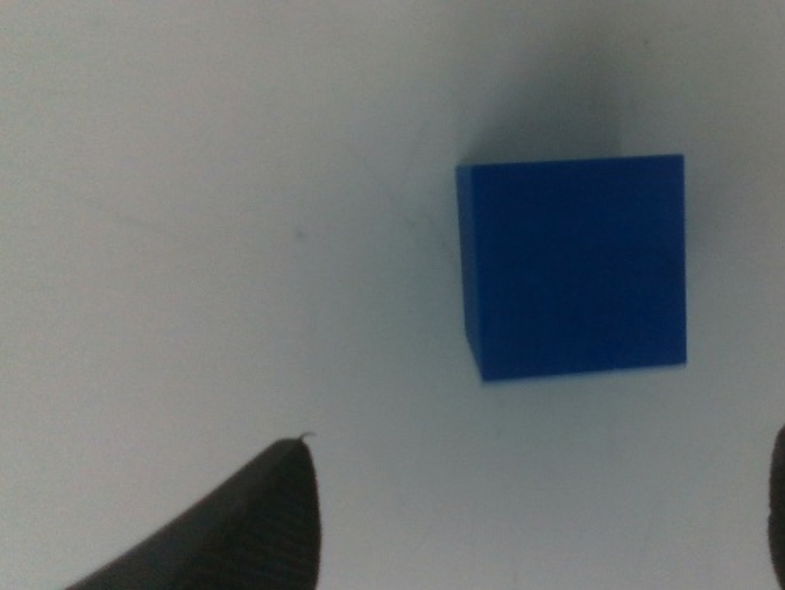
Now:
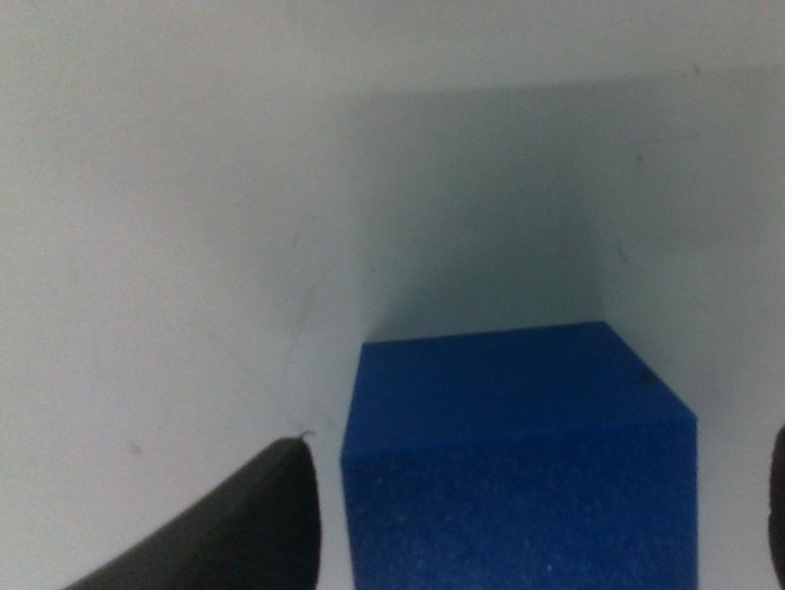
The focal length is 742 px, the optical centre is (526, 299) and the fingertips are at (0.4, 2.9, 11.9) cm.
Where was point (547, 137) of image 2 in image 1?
[584, 24]
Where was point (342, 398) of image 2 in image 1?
[439, 205]
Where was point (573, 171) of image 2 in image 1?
[602, 48]
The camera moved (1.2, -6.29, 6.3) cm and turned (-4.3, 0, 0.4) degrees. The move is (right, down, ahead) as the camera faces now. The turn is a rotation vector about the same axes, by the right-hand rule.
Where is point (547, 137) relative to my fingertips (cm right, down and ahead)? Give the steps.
Same point in image 1: (584, 24)
Lens distortion: small
With the camera's turn undone = (584, 24) rotated by (4.3, 0, -0.4) degrees = (584, -42)
Parallax in y = -42 - 137 = -179 px
Pixels from centre = -42 - 299 = -341 px
Depth = (focal length · move down - pixels from centre · move ahead) / parallax = (742 · (-6.29) - (-341) · 6.3) / (-179) = (-4667.18 - (-2148.3)) / (-179) = -2518.88 / (-179) = 14.1 cm
Right of the camera = (x - centre x) · depth / focal length = (547 - 526) · 14.1 / 742 = 0.4 cm
Down from the camera = (y - centre y) · depth / focal length = (137 - 299) · 14.1 / 742 = -3.1 cm
From the fingertips = (right, down, depth) - fingertips = (0.4, -3.1, 14.1) - (0.4, 2.9, 11.9) = (0.0, -6.0, 2.2) cm
Between the fingers? no
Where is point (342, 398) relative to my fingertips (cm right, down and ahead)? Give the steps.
Same point in image 1: (439, 205)
Lens distortion: small
With the camera's turn undone = (439, 205) rotated by (4.3, 0, -0.4) degrees = (437, 148)
Parallax in y = 148 - 398 = -250 px
Pixels from centre = 148 - 299 = -151 px
Depth = (focal length · move down - pixels from centre · move ahead) / parallax = (742 · (-6.29) - (-151) · 6.3) / (-250) = (-4667.18 - (-951.3)) / (-250) = -3715.88 / (-250) = 14.9 cm
Right of the camera = (x - centre x) · depth / focal length = (342 - 526) · 14.9 / 742 = -3.7 cm
Down from the camera = (y - centre y) · depth / focal length = (398 - 299) · 14.9 / 742 = 2.0 cm
From the fingertips = (right, down, depth) - fingertips = (-3.7, 2.0, 14.9) - (0.4, 2.9, 11.9) = (-4.1, -0.9, 3.0) cm
Between the fingers? no
